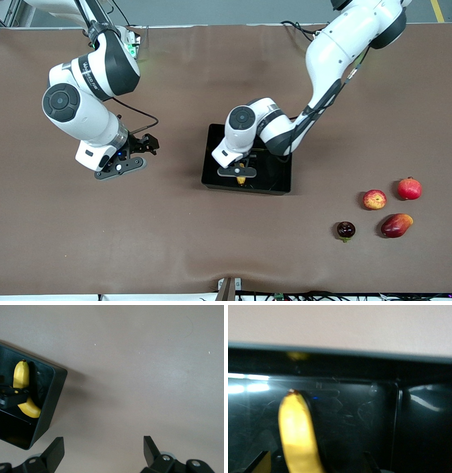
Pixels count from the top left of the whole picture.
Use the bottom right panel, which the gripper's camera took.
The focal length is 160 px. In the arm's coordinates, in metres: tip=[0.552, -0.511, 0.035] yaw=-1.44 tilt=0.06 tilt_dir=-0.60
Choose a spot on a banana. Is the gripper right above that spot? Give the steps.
Banana: at (298, 444)
Where the gripper would land: (316, 459)
Gap right in the picture: about -0.018 m
Gap up in the picture: about 0.018 m
Picture right, in the arm's axes = (cos(yaw), sin(yaw)) = (cos(-1.44), sin(-1.44)) = (0.130, -0.991)
Picture up, in the arm's axes = (-sin(yaw), cos(yaw)) = (0.991, 0.130)
Move = gap right * picture right + gap up * picture up = -0.018 * (0.130, -0.991) + 0.018 * (0.991, 0.130) = (0.015, 0.020) m
Target = tip + move = (0.552, -0.511) + (0.015, 0.020) = (0.567, -0.491) m
Distance to move = sqrt(0.015^2 + 0.020^2) = 0.025 m
Lined up (within 0.02 m)? 0.025 >= 0.02, so no
